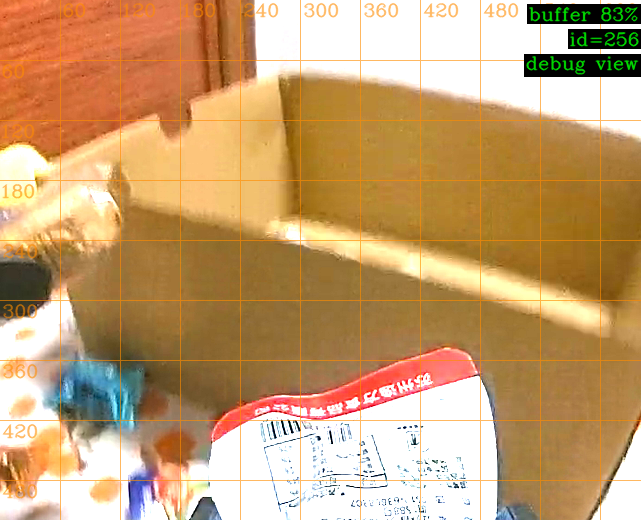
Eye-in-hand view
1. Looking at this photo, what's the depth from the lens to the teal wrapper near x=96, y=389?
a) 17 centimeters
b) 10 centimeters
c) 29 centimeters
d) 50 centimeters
c) 29 centimeters
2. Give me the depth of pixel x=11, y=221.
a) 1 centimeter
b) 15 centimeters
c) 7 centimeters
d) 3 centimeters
b) 15 centimeters
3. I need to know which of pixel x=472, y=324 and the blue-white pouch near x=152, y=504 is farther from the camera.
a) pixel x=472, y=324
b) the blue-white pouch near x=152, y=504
b) the blue-white pouch near x=152, y=504
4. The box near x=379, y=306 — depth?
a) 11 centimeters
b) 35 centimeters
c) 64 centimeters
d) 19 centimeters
d) 19 centimeters
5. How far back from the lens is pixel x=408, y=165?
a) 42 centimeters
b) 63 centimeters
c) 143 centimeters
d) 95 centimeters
a) 42 centimeters
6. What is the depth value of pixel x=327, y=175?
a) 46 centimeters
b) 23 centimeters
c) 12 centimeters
a) 46 centimeters
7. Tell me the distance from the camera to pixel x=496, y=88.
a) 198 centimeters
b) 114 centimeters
a) 198 centimeters
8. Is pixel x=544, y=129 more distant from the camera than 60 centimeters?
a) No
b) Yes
a) No
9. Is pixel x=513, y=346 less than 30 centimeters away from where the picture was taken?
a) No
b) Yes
b) Yes
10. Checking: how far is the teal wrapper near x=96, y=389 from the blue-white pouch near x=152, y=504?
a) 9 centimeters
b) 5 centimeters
a) 9 centimeters
